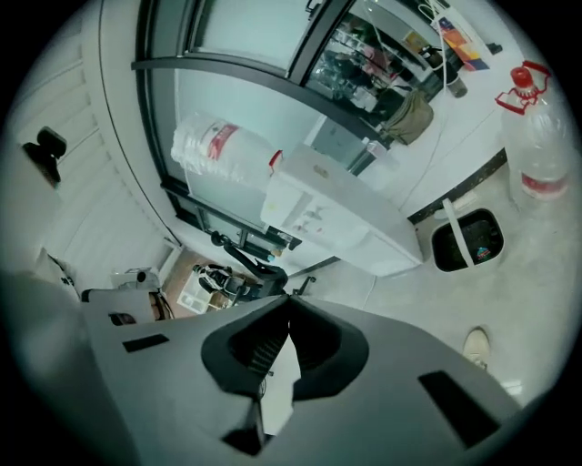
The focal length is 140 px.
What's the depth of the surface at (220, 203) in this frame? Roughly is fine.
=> 180 cm
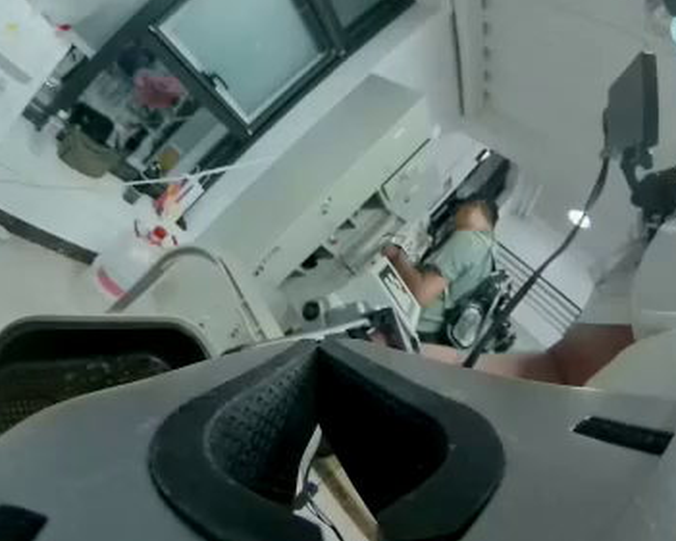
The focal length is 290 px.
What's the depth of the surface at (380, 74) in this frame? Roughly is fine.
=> 154 cm
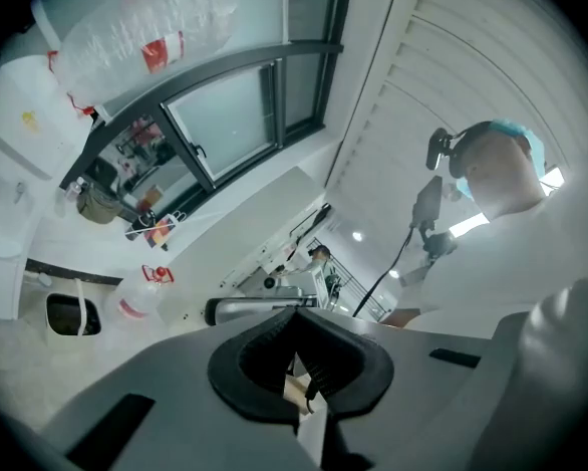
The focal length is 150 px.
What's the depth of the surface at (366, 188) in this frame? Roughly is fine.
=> 234 cm
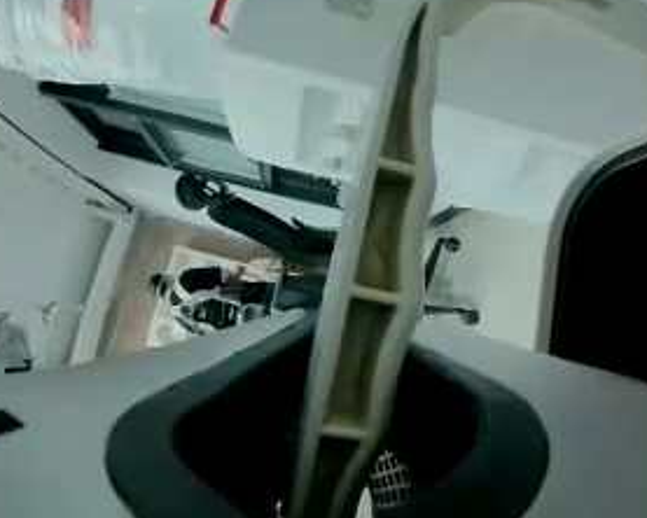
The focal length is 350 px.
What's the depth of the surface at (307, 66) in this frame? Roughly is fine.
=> 33 cm
